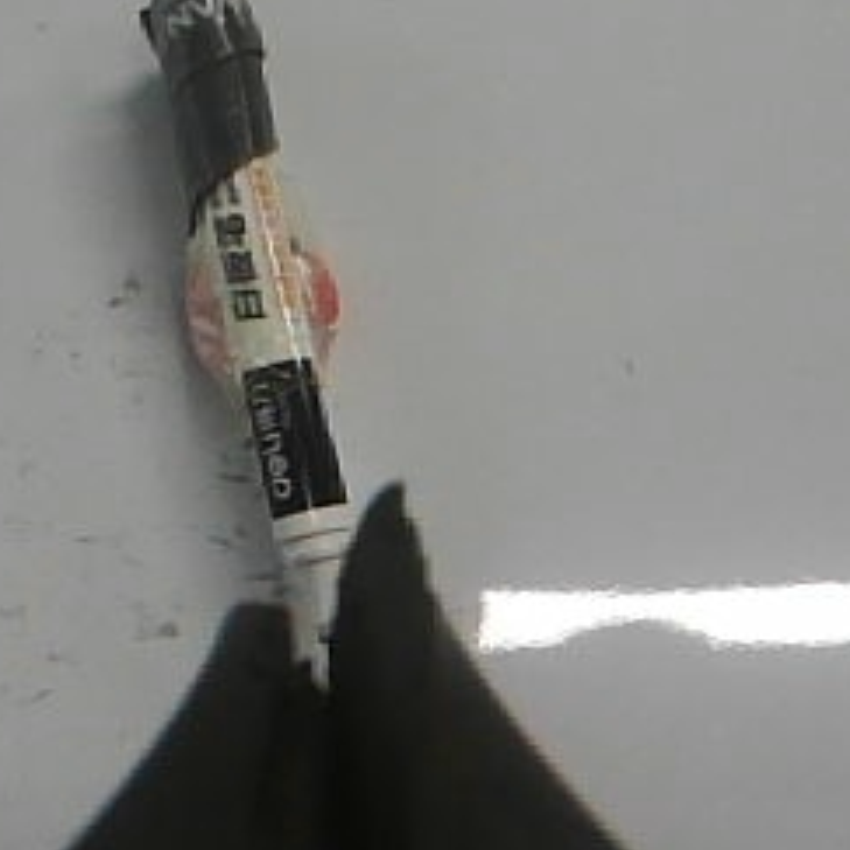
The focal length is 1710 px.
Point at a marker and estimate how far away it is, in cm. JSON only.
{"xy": [257, 285], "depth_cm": 31.8}
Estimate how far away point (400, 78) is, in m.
0.353
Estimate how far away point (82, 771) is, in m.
0.325
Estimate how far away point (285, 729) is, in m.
0.105
